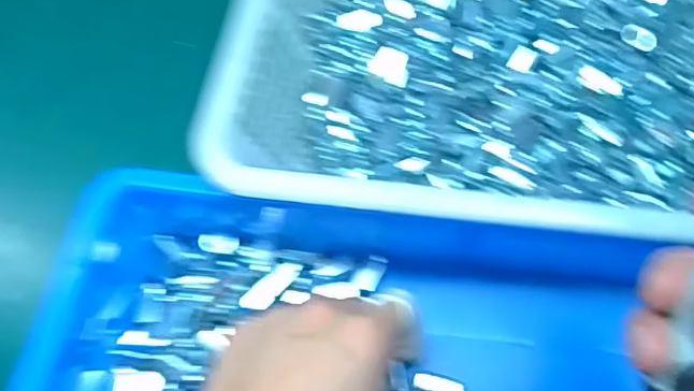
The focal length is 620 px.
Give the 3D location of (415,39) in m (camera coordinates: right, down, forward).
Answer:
(0.045, -0.098, 0.378)

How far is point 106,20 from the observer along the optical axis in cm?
51.4

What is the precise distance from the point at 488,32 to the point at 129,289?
252 millimetres

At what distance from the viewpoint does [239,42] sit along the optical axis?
1.077ft

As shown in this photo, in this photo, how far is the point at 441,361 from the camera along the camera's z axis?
12.94 inches

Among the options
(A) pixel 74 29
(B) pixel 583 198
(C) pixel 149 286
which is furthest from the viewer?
(A) pixel 74 29

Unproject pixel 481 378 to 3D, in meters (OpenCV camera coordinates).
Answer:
(0.073, 0.095, 0.320)

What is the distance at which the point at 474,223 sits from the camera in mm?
339

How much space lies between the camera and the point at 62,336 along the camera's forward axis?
30.4cm

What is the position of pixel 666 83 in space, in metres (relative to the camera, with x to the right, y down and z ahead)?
(0.197, -0.069, 0.347)

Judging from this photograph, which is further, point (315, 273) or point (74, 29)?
point (74, 29)

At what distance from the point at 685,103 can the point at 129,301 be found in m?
0.334

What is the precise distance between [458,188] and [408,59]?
90 millimetres

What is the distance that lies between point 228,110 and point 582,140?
0.195 meters

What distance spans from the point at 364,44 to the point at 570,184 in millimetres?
150

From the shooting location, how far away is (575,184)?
325 millimetres

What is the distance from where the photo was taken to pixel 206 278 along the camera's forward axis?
35.3cm

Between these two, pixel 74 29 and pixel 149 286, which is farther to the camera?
pixel 74 29

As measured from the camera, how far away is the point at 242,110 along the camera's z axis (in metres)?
0.329

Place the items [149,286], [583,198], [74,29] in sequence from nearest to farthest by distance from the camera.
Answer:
[583,198], [149,286], [74,29]

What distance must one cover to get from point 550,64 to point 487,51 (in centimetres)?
4.2

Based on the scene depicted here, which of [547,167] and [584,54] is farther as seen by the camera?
[584,54]

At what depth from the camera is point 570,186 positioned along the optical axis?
325 millimetres
